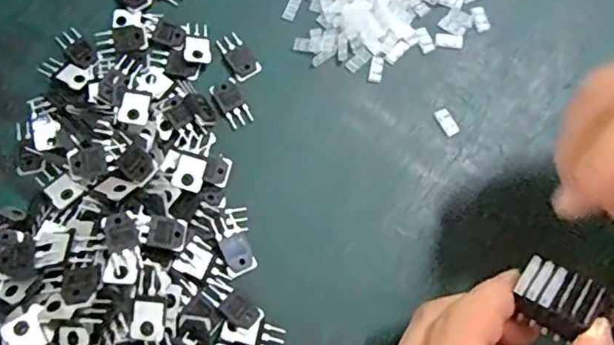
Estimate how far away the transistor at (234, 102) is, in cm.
32.6
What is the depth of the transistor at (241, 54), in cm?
33.8
